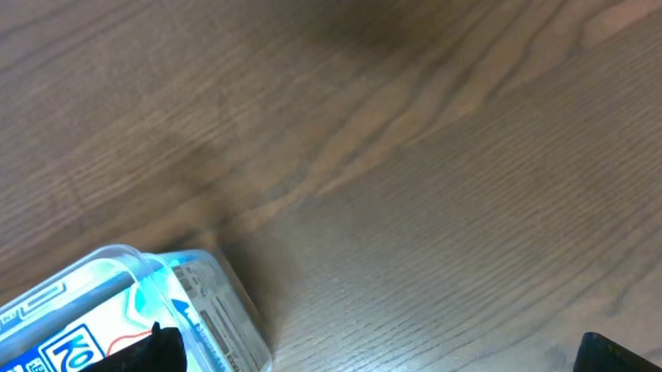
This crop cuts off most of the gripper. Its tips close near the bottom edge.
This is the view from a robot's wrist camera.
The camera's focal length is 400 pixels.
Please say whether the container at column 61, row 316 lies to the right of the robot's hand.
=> No.
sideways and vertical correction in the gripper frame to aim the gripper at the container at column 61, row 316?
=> Left 0.228 meters, then down 0.109 meters.
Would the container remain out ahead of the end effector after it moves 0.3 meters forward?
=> No.
